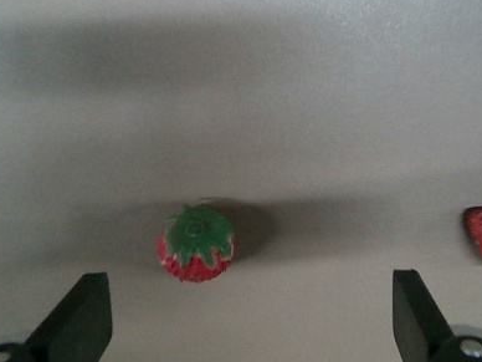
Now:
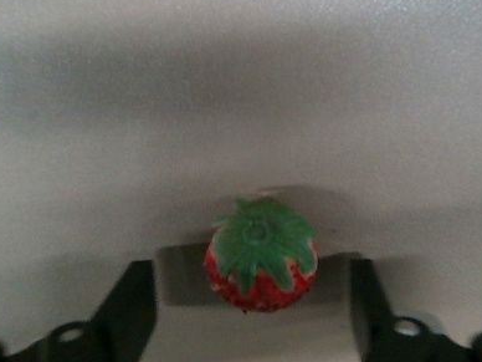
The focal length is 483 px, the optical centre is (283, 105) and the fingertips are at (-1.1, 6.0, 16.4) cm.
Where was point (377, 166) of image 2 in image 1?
[283, 190]
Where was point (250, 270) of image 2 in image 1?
[187, 253]
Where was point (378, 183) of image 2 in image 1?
[282, 201]
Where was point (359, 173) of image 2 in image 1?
[271, 191]
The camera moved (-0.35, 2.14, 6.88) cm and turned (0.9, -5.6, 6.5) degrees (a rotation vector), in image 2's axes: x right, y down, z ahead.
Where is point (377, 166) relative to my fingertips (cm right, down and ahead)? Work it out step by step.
Same point in image 1: (283, 190)
Lens distortion: small
Corrected for the turn = (283, 190) rotated by (-0.9, 5.6, -6.5) degrees = (340, 195)
Disparity in x = 340 - 377 = -37 px
Pixels from centre = 340 - 283 = 57 px
Depth = (focal length * move right - pixels from centre * move ahead) / disparity = (483 * (-0.35) - 57 * 6.88) / (-37) = (-169.05 - 392.16) / (-37) = -561.21 / (-37) = 15.2 cm
Right of the camera = (x - centre x) * depth / focal length = (377 - 283) * 15.2 / 483 = 3.0 cm
Down from the camera = (y - centre y) * depth / focal length = (166 - 105) * 15.2 / 483 = 1.9 cm
From the fingertips = (right, down, depth) - fingertips = (3.0, 1.9, 15.2) - (-1.1, 6.0, 16.4) = (4.1, -4.1, -1.2) cm
If I closed now, would that point be between the fingertips? no
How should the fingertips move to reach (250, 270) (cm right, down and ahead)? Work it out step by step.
Same point in image 1: (187, 253)
Lens distortion: small
Corrected for the turn = (187, 253) rotated by (-0.9, 5.6, -6.5) degrees = (252, 267)
Disparity in y = 267 - 270 = -3 px, too small to triangulate
Estimated depth: about 13.1 cm
Right of the camera = (x - centre x) * depth / focal length = (250 - 283) * 13.1 / 483 = -0.9 cm
Down from the camera = (y - centre y) * depth / focal length = (270 - 105) * 13.1 / 483 = 4.5 cm
From the fingertips = (right, down, depth) - fingertips = (-0.9, 4.5, 13.1) - (-1.1, 6.0, 16.4) = (0.2, -1.5, -3.3) cm
If I closed now, would that point be between the fingertips? no
